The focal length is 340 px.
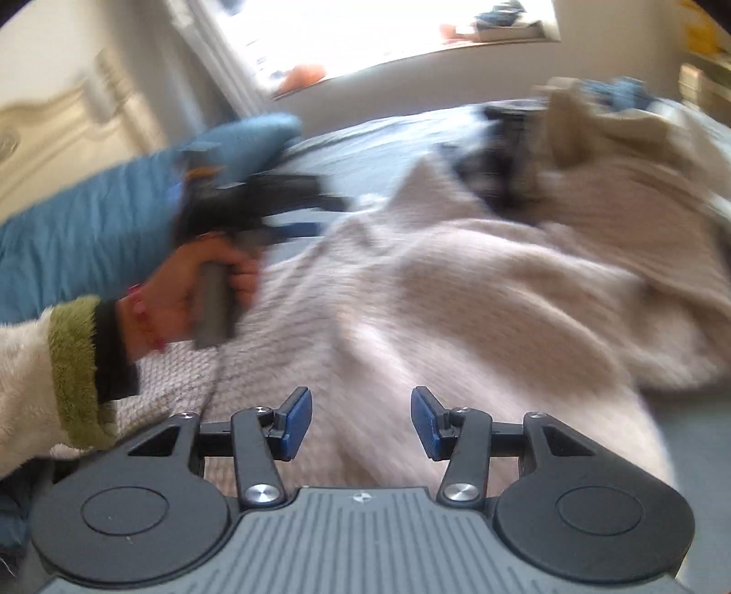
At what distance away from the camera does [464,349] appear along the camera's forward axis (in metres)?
0.249

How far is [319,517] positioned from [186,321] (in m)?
0.260

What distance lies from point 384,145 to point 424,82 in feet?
2.960

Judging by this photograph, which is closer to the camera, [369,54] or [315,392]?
[315,392]

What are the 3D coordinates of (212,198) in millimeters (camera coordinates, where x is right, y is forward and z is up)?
(-129, 262, 100)

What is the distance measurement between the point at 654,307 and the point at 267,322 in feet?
1.224

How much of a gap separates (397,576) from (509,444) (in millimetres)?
60

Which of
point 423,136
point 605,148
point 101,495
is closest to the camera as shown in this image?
point 101,495

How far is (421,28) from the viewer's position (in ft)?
4.854

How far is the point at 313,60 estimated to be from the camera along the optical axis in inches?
53.51

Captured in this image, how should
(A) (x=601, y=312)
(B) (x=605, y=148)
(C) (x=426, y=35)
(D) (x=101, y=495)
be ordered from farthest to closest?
(C) (x=426, y=35)
(B) (x=605, y=148)
(A) (x=601, y=312)
(D) (x=101, y=495)

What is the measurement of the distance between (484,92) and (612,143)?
4.323 ft

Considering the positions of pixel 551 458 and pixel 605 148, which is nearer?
pixel 551 458

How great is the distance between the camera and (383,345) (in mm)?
284

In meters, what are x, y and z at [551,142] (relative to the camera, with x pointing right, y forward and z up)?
(0.205, 0.303, 0.190)

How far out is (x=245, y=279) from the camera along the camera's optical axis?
0.930 feet

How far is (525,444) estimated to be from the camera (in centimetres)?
8.1

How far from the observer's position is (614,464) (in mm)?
57

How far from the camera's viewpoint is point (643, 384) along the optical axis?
163 millimetres

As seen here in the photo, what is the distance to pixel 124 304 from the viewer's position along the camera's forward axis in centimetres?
25.3

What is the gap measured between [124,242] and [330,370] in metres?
0.528

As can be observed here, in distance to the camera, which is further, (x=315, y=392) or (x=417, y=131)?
(x=417, y=131)

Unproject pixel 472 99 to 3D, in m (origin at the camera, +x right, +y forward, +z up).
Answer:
(0.485, 1.267, 0.963)
